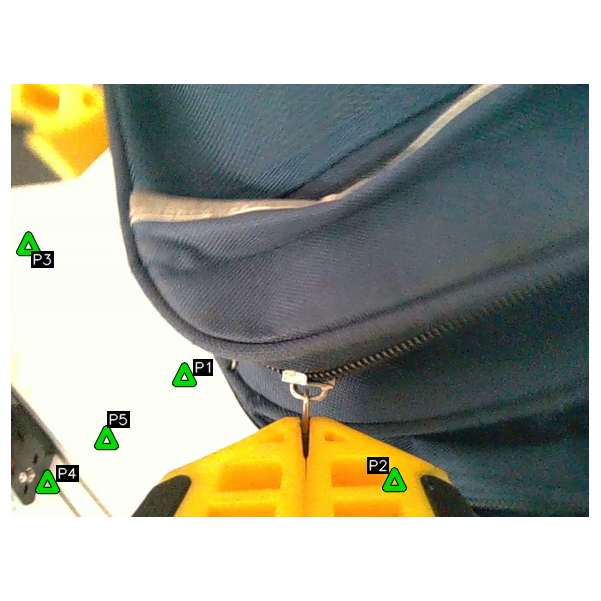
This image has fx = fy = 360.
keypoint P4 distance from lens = 34.1 centimeters
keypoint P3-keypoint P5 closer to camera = keypoint P5
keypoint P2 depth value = 6.3 centimeters
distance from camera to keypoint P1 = 26.1 centimeters
